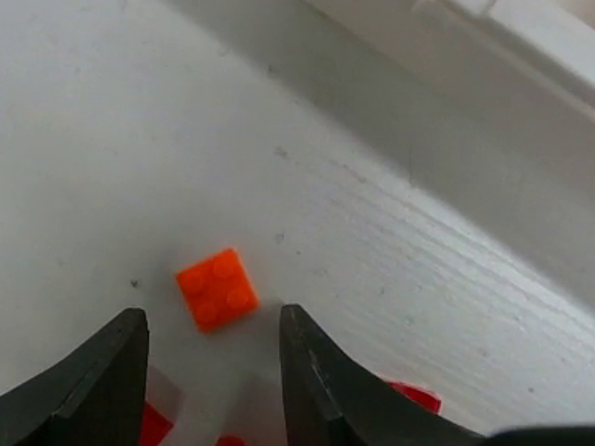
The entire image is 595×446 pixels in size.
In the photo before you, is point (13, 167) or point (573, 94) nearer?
point (573, 94)

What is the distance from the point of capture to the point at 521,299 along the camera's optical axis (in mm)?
152

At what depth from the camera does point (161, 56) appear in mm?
157

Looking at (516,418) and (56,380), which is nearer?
(56,380)

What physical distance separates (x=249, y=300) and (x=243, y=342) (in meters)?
0.011

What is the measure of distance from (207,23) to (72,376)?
0.320ft

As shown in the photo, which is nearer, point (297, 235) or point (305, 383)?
point (305, 383)

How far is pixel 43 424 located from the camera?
7.7 centimetres

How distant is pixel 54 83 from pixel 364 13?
81 millimetres

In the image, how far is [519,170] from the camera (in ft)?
0.503

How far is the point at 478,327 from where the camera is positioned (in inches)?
5.98

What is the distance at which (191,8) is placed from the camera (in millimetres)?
158

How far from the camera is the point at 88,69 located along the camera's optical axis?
0.517 ft

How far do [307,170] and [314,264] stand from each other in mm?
23

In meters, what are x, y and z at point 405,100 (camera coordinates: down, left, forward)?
(-0.029, -0.026, 0.155)

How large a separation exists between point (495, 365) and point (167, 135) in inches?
3.81

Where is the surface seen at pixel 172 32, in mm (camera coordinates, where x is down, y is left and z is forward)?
(-48, 32, 157)

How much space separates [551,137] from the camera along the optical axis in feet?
0.413

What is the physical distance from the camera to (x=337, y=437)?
0.242 ft

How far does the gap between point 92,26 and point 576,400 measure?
0.149m

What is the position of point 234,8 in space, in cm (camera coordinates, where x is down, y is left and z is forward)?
(-5.4, 1.6, 15.7)
